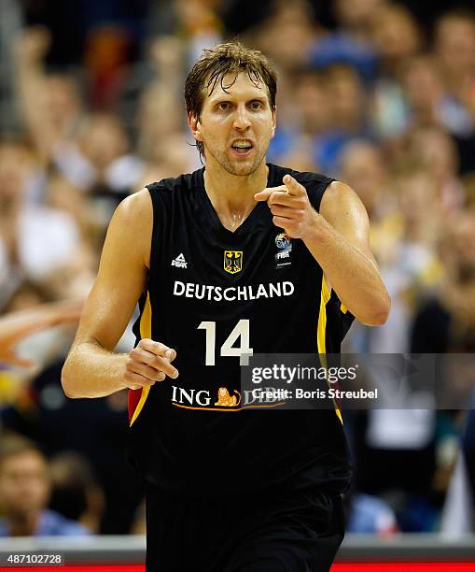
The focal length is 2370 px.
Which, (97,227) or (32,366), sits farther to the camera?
(97,227)

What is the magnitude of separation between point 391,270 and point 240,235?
901 cm

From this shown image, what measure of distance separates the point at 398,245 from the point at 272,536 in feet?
33.5

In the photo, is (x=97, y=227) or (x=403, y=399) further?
(x=97, y=227)

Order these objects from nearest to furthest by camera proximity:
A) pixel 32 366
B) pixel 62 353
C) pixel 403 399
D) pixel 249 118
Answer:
pixel 249 118
pixel 403 399
pixel 32 366
pixel 62 353

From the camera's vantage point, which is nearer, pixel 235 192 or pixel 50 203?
pixel 235 192

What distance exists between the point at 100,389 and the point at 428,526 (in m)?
7.44

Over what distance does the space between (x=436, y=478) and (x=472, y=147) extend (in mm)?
6001

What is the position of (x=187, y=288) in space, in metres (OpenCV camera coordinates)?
(-0.17, 0.01, 8.01)

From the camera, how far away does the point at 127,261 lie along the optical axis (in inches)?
319

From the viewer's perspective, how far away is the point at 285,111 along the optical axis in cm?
2134

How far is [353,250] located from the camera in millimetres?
7352

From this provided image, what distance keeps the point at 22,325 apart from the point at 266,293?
10.7ft

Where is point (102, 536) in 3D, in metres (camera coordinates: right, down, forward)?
(-0.78, 1.43, 13.59)

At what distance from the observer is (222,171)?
8211 millimetres

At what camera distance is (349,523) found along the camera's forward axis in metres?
13.9

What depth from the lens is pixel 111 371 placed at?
7586mm

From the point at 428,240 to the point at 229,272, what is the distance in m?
10.2

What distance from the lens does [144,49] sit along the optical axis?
24.8 metres

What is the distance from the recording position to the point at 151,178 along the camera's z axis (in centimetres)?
1797

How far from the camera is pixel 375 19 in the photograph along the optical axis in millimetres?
23297

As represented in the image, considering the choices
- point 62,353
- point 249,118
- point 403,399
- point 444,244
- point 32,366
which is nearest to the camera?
point 249,118

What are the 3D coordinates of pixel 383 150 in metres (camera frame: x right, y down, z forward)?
(1.29, -1.20, 21.00)
